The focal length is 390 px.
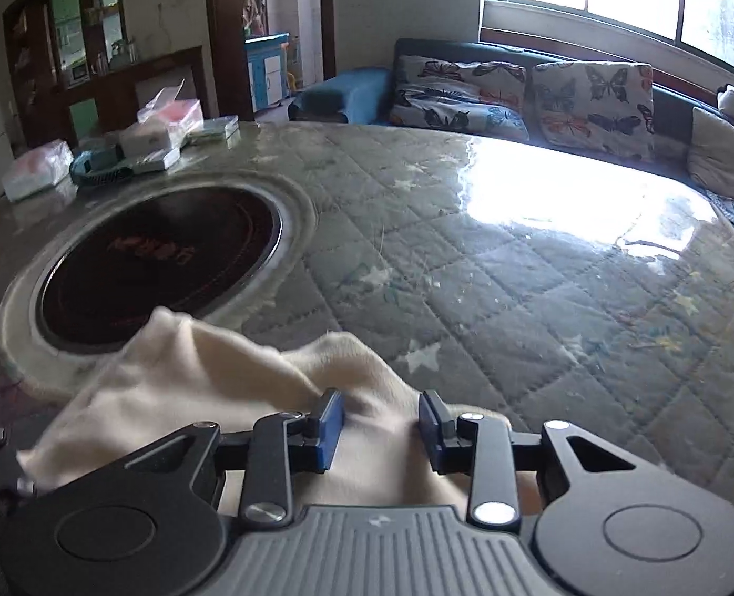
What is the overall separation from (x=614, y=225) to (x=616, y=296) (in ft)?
0.37

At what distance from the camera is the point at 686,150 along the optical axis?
1.34 meters

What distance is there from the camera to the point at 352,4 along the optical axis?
5.256ft

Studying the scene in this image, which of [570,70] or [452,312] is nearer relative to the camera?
[452,312]

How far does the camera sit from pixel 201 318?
0.23 m

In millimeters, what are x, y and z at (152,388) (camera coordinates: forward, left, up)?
(156, 99, -41)

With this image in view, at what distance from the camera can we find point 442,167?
38.2 centimetres

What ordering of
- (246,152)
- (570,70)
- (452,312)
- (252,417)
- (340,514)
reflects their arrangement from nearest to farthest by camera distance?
(340,514)
(252,417)
(452,312)
(246,152)
(570,70)

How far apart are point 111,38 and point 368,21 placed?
2.23 metres

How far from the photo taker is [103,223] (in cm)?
34.0

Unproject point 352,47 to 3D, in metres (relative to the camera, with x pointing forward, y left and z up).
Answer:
(1.759, 0.090, 1.326)

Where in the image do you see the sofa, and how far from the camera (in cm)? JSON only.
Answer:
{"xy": [526, 93], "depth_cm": 150.3}

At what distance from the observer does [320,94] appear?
1.24 m

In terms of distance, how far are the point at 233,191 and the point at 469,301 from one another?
0.863ft

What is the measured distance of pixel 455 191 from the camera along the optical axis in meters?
0.34

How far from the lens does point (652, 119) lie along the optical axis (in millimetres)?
1297

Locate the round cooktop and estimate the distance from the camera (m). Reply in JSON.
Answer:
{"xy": [158, 261], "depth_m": 0.280}

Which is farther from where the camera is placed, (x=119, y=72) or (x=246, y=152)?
(x=119, y=72)

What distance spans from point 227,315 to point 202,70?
8.254ft
